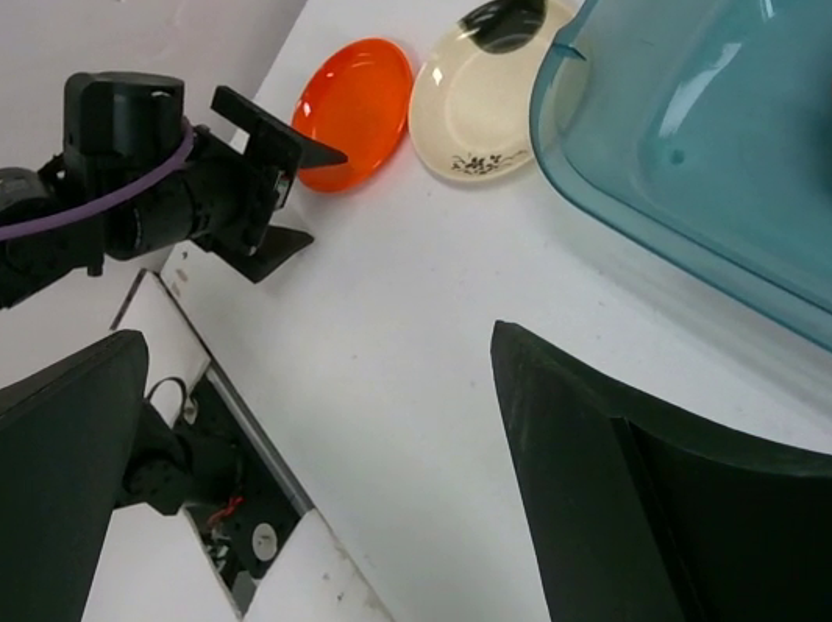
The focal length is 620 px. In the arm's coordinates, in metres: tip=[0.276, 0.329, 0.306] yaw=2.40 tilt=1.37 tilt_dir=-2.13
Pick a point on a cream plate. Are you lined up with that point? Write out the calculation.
Cream plate: pixel (470, 100)
Spot straight below the gripper: (669, 448)
Error right in the image ≈ -0.085 m
Error up in the image ≈ 0.273 m
Image right, in the arm's axes = (cos(yaw), sin(yaw)) = (cos(2.40), sin(2.40)) = (-0.737, 0.675)
Image up, in the arm's axes = (-sin(yaw), cos(yaw)) = (-0.675, -0.737)
Move = error right × image right + error up × image up = -0.085 × (-0.737, 0.675) + 0.273 × (-0.675, -0.737) = (-0.122, -0.259) m
Goal = tip + move = (0.276, 0.329) + (-0.122, -0.259) = (0.154, 0.070) m
Length of the move = √((-0.122)² + (-0.259)²) = 0.286 m
Lined up (within 0.02 m)? 0.286 ≥ 0.02, so no
